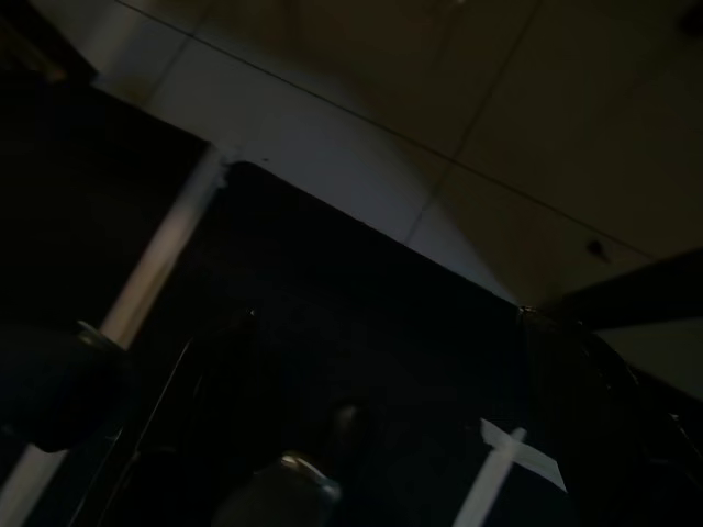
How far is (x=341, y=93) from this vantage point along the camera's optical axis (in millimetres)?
824

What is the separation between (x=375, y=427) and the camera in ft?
2.13

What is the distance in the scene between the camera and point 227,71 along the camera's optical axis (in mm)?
852

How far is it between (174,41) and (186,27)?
36 millimetres

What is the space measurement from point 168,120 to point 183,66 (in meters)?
0.12

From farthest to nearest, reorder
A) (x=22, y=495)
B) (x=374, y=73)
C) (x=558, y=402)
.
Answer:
(x=374, y=73)
(x=22, y=495)
(x=558, y=402)

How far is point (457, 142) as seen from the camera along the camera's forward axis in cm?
78.5

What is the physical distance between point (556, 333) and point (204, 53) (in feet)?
3.10

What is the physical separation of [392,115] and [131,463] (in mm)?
804

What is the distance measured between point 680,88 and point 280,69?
0.76 metres

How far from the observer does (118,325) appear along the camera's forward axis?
0.67 meters

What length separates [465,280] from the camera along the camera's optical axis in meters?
0.70

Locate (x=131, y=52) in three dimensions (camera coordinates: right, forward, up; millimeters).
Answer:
(-449, 882, 417)

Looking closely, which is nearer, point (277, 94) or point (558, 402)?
point (558, 402)

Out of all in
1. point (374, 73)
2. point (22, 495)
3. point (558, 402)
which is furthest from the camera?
point (374, 73)

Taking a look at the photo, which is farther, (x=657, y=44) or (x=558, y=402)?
(x=657, y=44)

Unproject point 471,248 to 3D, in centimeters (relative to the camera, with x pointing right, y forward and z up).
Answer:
(19.7, 73.3, 1.6)

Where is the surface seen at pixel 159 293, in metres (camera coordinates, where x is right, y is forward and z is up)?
(-0.308, 0.697, -0.056)

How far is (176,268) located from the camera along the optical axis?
714 millimetres

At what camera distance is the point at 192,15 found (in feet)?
2.90

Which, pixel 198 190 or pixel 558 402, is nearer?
pixel 558 402

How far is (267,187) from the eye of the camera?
75.4 centimetres

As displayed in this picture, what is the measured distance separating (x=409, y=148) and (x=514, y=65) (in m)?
0.28
